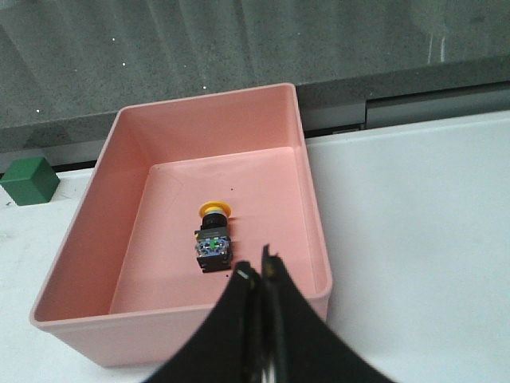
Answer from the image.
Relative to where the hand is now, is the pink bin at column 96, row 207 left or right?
left

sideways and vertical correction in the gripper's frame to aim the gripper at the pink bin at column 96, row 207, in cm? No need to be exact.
left 17 / down 10

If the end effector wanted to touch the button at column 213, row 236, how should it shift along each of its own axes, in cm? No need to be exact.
left 5 / down 14 / forward 28

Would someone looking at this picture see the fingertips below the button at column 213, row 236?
Yes

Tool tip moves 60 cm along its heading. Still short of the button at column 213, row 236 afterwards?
No

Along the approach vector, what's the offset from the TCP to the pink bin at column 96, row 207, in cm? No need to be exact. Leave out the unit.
29

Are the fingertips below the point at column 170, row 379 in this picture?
No

